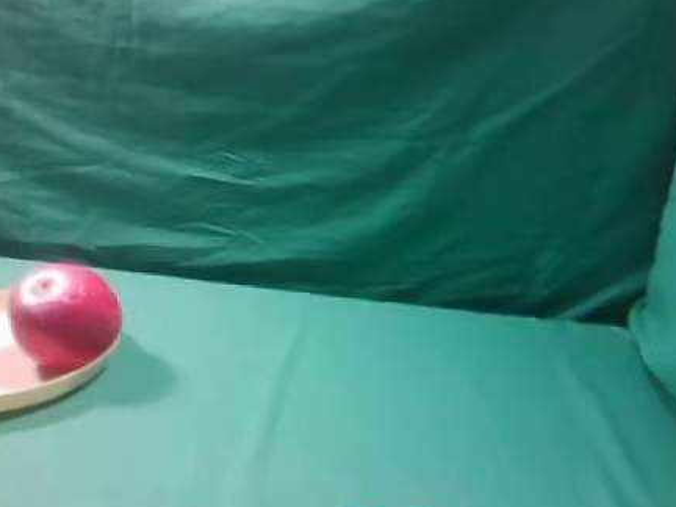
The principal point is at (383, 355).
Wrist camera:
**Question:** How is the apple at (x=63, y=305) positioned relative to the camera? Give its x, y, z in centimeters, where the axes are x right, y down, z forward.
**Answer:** (-23.0, -3.6, 55.9)

